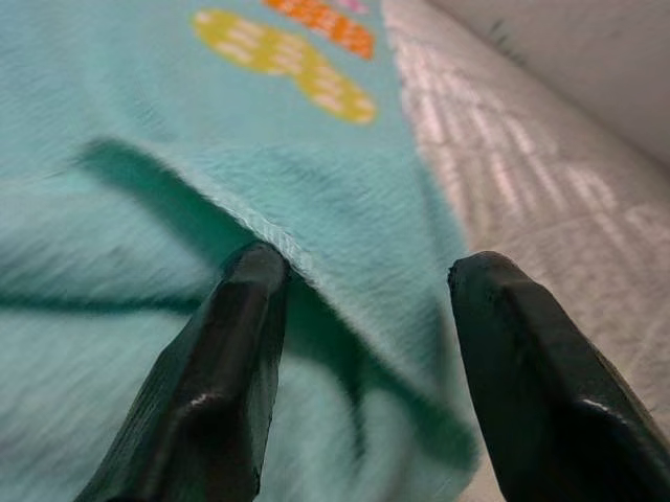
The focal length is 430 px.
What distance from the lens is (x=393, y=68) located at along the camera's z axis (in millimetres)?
418

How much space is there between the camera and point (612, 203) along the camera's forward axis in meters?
0.543

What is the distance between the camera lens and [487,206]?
289 millimetres

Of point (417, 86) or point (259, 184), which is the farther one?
point (417, 86)

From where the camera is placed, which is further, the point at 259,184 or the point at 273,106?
the point at 273,106

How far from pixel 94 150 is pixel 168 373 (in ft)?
0.212

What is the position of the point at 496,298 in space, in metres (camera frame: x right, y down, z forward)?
(0.029, 0.009, 0.077)

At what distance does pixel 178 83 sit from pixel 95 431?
5.53 inches

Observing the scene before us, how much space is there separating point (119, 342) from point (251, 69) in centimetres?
18.3

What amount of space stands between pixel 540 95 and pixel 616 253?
2.442 ft

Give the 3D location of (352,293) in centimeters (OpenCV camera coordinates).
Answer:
(0.4, 1.0, 9.9)

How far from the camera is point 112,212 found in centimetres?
9.0

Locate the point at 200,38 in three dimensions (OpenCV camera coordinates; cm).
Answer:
(-6.8, -10.9, 22.0)

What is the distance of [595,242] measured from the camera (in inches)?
14.48

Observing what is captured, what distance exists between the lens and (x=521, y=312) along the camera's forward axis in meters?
0.070

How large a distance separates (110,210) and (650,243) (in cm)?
58.2

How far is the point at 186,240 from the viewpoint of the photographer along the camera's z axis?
0.093 meters

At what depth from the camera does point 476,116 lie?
47.7 centimetres

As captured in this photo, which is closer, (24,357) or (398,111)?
(24,357)

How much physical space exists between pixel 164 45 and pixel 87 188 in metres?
0.126

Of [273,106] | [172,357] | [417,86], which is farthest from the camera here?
[417,86]

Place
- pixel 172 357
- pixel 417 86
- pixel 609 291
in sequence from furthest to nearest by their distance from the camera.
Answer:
1. pixel 417 86
2. pixel 609 291
3. pixel 172 357

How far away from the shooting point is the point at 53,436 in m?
0.070
